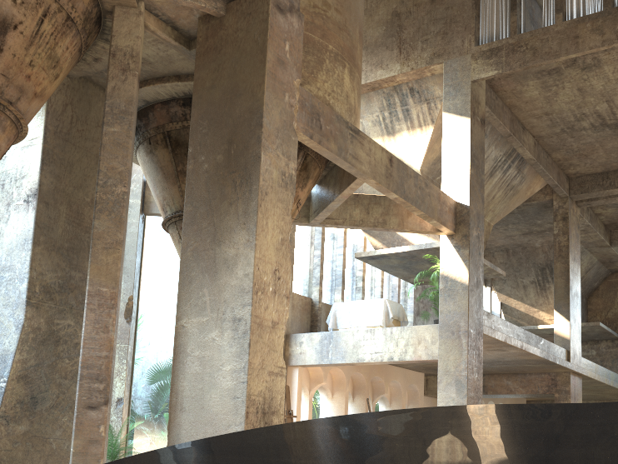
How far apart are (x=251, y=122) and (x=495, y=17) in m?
8.90

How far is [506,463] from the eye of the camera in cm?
80

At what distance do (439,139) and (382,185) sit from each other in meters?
5.17

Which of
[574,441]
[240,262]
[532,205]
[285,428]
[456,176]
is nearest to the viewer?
[574,441]

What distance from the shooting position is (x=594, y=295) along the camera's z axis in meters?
28.3

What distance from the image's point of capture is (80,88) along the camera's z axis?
35.0 feet

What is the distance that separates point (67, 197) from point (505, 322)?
9.65 meters

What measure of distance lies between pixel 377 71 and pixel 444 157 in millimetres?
2784

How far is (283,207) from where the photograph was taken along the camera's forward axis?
8.17m

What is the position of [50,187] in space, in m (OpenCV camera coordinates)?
(-3.38, -0.56, 10.00)

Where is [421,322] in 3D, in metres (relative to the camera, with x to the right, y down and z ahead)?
(3.42, 2.75, 22.07)

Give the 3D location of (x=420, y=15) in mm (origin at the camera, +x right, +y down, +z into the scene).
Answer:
(2349, -4487, 16031)

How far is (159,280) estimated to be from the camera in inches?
2221

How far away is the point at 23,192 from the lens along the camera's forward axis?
1003 cm

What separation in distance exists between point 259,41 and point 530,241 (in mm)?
18336

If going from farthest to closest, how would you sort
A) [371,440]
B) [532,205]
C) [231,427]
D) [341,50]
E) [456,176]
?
[532,205] → [456,176] → [341,50] → [231,427] → [371,440]

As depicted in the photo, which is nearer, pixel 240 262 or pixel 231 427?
pixel 231 427

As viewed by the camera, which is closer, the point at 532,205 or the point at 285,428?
the point at 285,428

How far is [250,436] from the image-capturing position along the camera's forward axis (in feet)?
3.94

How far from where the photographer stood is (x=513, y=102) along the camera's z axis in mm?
16800

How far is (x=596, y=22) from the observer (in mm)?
13611

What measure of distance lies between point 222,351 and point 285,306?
851 millimetres
